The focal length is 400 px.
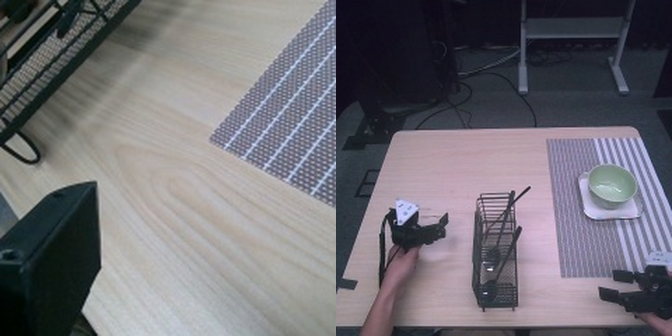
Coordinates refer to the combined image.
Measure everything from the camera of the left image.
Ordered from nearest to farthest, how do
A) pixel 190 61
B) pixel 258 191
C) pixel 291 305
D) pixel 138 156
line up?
pixel 291 305 → pixel 258 191 → pixel 138 156 → pixel 190 61

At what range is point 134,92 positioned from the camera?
25.4cm

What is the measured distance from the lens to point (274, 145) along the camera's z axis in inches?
6.82

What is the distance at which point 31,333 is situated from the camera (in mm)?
68

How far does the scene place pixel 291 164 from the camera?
0.163m

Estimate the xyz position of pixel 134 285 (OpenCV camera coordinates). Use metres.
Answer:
(-0.014, 0.050, 0.172)

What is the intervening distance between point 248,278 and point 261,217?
25 millimetres

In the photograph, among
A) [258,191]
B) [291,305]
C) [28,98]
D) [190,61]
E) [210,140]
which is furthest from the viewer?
[28,98]

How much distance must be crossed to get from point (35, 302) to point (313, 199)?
0.113 meters

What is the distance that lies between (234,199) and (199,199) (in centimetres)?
1.7

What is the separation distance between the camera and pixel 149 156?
0.213m

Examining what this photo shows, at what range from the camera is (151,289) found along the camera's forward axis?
166 mm

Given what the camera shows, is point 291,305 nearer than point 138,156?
Yes

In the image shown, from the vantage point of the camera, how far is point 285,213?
15.2 centimetres

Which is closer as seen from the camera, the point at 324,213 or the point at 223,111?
the point at 324,213

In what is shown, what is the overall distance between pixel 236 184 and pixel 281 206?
2.5 cm

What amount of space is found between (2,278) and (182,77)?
7.42 inches

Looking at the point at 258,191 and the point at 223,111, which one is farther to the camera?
the point at 223,111

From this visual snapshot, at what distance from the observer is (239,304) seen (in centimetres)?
14.2

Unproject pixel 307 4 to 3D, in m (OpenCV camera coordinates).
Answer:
(0.077, -0.090, 0.214)

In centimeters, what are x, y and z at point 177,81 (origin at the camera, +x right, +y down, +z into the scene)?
(0.6, -5.1, 23.7)

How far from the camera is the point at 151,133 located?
0.223m

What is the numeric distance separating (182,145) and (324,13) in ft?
0.332
